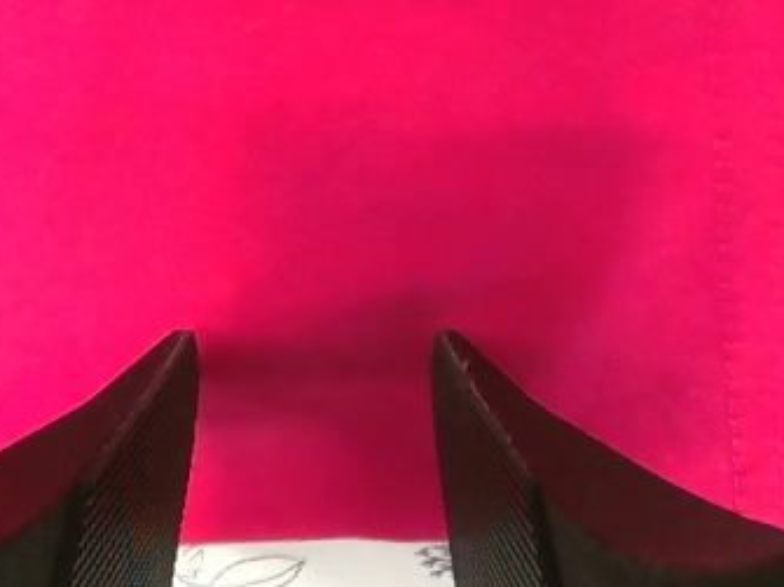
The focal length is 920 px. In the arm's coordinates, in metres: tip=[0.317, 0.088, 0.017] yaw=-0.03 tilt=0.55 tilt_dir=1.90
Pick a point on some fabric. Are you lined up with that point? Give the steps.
Fabric: pixel (43, 15)
Where the gripper would land: (317, 343)
Offset right in the image: about -0.044 m
Offset up in the image: about 0.052 m
Image right, in the arm's axes = (cos(yaw), sin(yaw)) = (cos(-0.03), sin(-0.03)) = (1.000, -0.030)
Image up, in the arm's axes = (-sin(yaw), cos(yaw)) = (0.030, 1.000)
Move = offset right * image right + offset up * image up = -0.044 * (1.000, -0.030) + 0.052 * (0.030, 1.000) = (-0.042, 0.053) m
Goal = tip + move = (0.317, 0.088) + (-0.042, 0.053) = (0.275, 0.141) m
Distance to move = sqrt((-0.042)^2 + 0.053^2) = 0.068 m
Lined up (within 0.02 m)? 0.068 >= 0.02, so no
